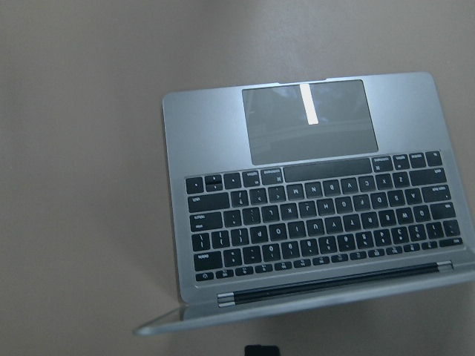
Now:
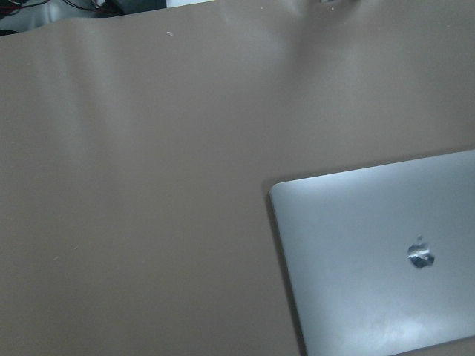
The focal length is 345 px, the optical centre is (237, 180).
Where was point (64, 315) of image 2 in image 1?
out of view
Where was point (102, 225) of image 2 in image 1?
out of view
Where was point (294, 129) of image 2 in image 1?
[212, 30]
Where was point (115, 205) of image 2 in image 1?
[14, 93]
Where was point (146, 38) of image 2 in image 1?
out of view
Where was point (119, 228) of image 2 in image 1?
[16, 115]
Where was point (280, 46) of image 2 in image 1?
out of view
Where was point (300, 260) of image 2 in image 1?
[203, 156]
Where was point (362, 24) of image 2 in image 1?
out of view
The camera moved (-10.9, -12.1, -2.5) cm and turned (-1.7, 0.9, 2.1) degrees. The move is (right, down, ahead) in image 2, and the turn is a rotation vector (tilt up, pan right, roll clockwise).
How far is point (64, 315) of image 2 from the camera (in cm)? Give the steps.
Match in image 1: out of view, so can't triangulate
Depth by eye: about 35.5 cm
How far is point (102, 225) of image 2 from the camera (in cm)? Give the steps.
Match in image 1: out of view, so can't triangulate
Depth by eye: about 37.5 cm
